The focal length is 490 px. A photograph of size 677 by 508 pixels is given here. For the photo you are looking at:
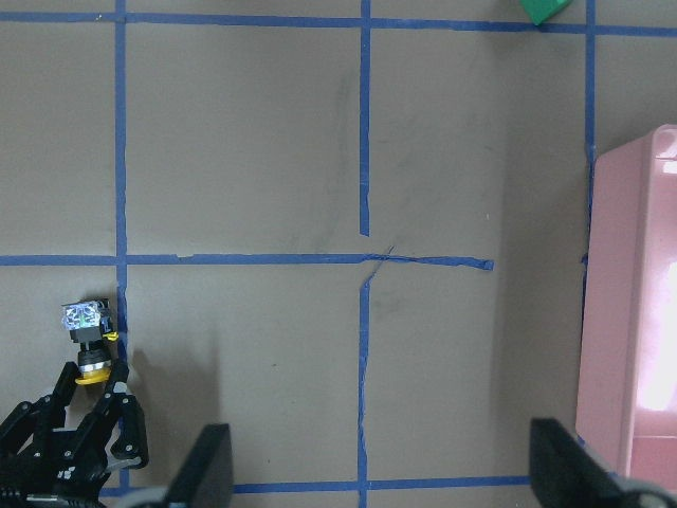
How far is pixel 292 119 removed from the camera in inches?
19.34

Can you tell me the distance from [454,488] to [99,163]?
0.492m

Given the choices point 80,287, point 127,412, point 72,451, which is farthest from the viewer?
point 80,287

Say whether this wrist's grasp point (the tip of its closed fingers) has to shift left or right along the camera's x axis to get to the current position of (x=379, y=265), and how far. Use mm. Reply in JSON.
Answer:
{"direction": "right", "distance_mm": 28}

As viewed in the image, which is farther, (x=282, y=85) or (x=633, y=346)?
(x=282, y=85)

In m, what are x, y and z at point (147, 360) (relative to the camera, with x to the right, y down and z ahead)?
(-0.194, 0.105, 0.495)

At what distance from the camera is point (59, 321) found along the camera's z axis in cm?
48.9

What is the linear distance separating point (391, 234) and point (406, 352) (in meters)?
0.124

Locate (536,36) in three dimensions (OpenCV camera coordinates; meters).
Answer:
(0.202, -0.225, 0.502)

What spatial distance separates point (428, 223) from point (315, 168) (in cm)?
12.8

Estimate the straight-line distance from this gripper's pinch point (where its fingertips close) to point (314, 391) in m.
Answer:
0.356

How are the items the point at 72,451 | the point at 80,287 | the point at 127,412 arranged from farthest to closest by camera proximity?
1. the point at 80,287
2. the point at 127,412
3. the point at 72,451

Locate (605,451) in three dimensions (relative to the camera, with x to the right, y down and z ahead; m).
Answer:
(0.248, 0.183, 0.457)

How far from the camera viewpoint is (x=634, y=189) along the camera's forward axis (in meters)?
0.436

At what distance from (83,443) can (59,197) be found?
240 mm

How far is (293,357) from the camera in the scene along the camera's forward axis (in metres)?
0.502

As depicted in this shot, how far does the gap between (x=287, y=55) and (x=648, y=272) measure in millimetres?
439

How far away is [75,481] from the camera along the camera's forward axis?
36.3cm

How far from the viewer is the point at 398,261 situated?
50.4cm

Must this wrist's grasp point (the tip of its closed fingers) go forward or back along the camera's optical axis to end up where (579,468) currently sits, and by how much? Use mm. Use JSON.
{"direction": "back", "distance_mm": 45}

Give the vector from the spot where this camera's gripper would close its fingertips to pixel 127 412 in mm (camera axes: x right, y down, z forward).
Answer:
(-192, 74, 254)

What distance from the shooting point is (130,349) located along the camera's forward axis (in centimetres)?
49.3

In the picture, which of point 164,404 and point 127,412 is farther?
point 164,404

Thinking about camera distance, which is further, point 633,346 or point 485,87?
point 485,87

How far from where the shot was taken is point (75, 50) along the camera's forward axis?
0.476m

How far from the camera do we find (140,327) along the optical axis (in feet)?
1.616

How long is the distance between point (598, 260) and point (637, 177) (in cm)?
9.7
